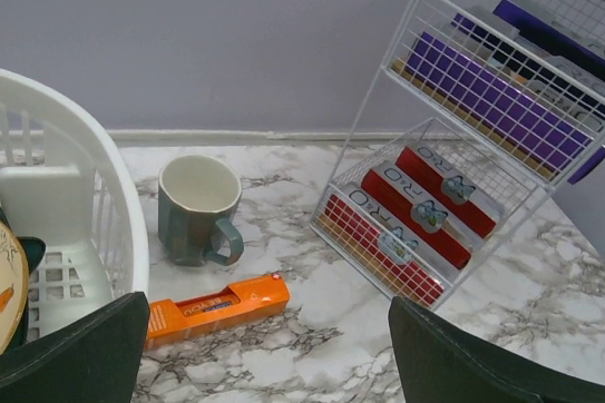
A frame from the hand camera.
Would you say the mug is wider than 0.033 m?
Yes.
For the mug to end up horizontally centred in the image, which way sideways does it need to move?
right
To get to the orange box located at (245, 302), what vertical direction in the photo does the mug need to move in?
down
